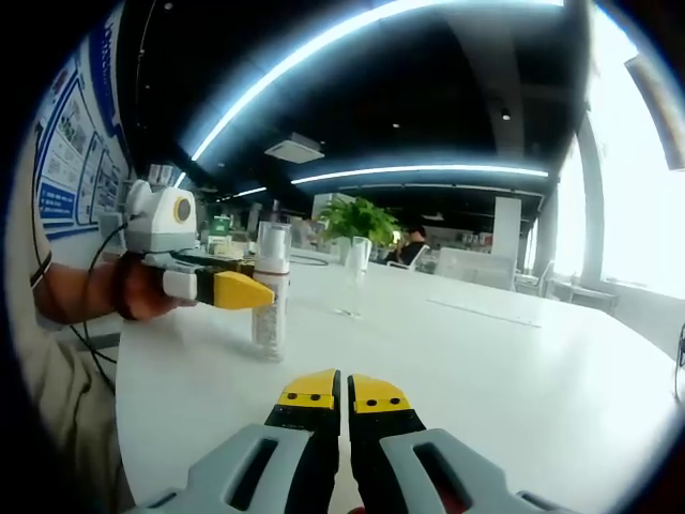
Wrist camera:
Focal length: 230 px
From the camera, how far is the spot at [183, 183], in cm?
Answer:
approx. 446.1 cm
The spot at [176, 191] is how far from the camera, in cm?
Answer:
approx. 16.6 cm
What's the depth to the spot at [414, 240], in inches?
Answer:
approx. 109.3 in
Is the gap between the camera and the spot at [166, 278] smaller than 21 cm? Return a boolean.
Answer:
true
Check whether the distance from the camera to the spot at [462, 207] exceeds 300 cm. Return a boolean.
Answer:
true
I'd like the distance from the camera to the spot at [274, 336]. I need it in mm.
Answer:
approx. 185 mm
